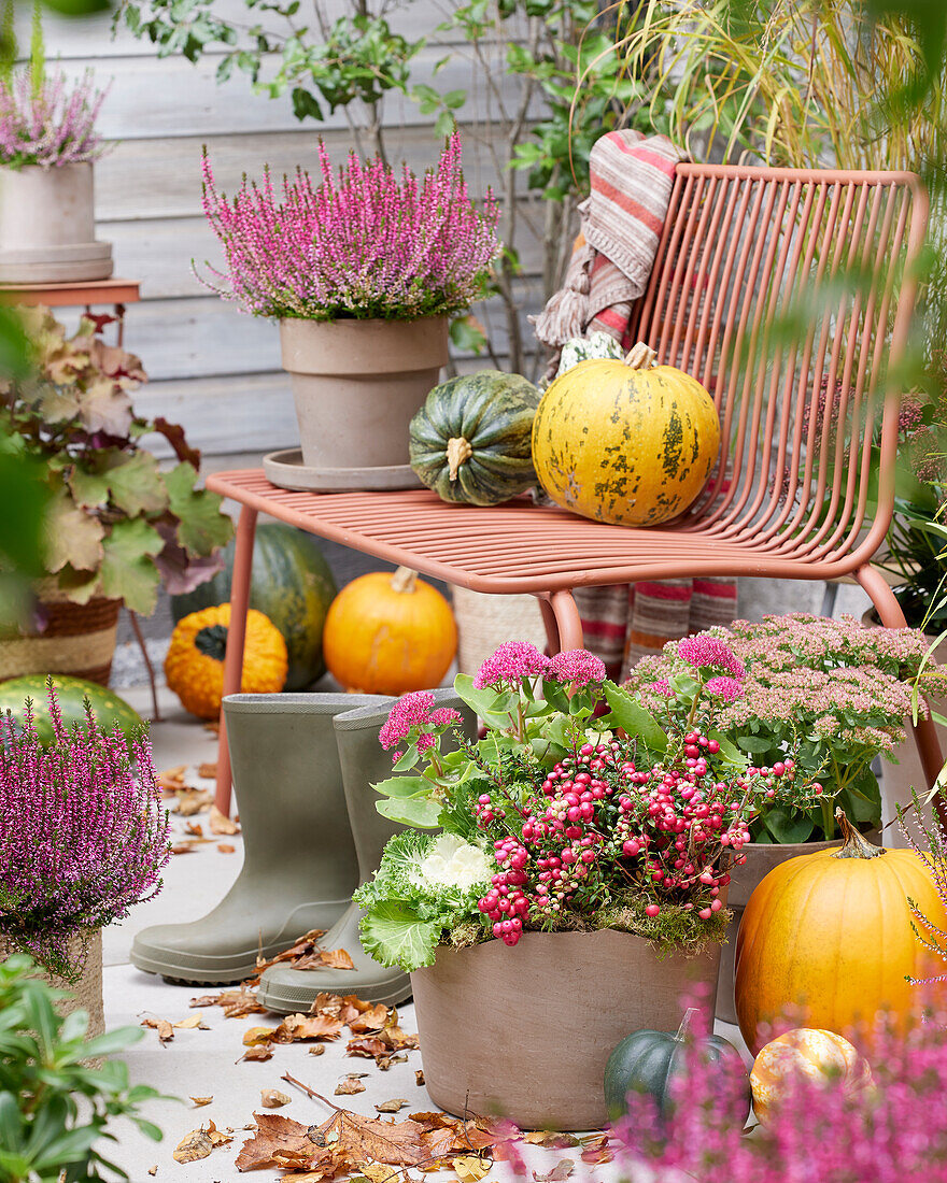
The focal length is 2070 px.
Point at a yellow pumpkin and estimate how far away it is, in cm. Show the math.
Location: (625, 439)
Edges: (533, 446), (718, 435)
Size in pixels = √((718 − 533)² + (446 − 435)²) = 185 px
Actual size ≈ 20.5 cm
Distance from the camera = focal length × actual size / size in pixels = 2070 × 20.5 / 185 = 229.4 cm
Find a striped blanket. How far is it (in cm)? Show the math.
Location: (610, 311)
Edges: (610, 137), (648, 652)
Size in pixels = √((648 − 610)² + (652 − 137)²) = 516 px
Actual size ≈ 65.7 cm
Distance from the camera = focal length × actual size / size in pixels = 2070 × 65.7 / 516 = 263.6 cm
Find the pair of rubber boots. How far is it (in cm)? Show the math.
Location: (295, 851)
Edges: (259, 1000), (342, 695)
Size in pixels = √((342 − 259)² + (1000 − 695)²) = 316 px
Actual size ≈ 35.0 cm
Distance from the camera = focal length × actual size / size in pixels = 2070 × 35.0 / 316 = 229.3 cm
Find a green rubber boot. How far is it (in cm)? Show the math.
Location: (368, 850)
Edges: (305, 1010), (394, 700)
Size in pixels = √((394 − 305)² + (1010 − 700)²) = 323 px
Actual size ≈ 33.9 cm
Distance from the camera = focal length × actual size / size in pixels = 2070 × 33.9 / 323 = 217.3 cm
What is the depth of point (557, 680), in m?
1.978
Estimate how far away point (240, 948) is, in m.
2.266
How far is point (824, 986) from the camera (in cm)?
191.9
